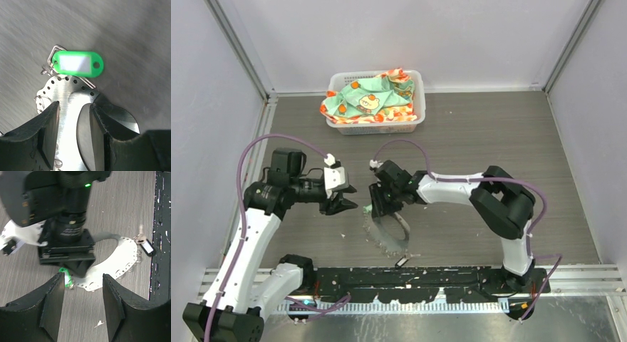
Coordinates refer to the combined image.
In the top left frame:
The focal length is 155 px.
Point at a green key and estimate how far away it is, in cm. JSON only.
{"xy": [79, 64], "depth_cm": 13.4}
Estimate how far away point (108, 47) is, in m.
0.12
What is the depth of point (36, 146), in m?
0.07
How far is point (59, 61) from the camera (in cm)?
14.1
